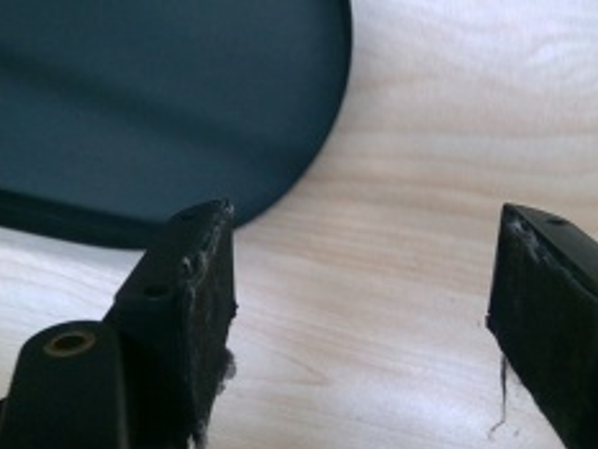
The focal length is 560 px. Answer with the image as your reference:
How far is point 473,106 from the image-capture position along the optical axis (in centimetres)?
22.5

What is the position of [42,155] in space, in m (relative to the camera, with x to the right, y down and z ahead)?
(-0.105, -0.028, 0.231)

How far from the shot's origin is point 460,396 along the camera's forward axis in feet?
0.773

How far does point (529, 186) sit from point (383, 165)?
6.1 centimetres

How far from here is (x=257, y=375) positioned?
0.780 feet

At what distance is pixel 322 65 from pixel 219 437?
0.533 feet

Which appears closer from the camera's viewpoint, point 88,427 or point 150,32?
point 88,427

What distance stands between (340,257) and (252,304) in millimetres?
42

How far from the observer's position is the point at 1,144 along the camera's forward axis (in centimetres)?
23.2

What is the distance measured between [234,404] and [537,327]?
177 mm

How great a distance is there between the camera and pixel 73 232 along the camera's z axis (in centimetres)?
22.7

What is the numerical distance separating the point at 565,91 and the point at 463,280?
88 mm

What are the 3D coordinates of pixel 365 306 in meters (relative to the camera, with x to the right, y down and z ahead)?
(0.028, 0.035, 0.234)

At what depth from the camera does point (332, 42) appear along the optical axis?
0.722 ft

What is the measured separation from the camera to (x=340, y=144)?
0.228 metres

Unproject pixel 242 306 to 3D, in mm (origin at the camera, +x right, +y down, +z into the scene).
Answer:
(-23, 35, 236)

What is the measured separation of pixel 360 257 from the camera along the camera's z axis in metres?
0.232

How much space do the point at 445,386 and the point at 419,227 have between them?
2.73 inches

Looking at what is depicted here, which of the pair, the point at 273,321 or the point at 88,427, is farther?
the point at 273,321

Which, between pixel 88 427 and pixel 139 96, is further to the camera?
pixel 139 96

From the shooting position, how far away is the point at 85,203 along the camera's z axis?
9.12 inches
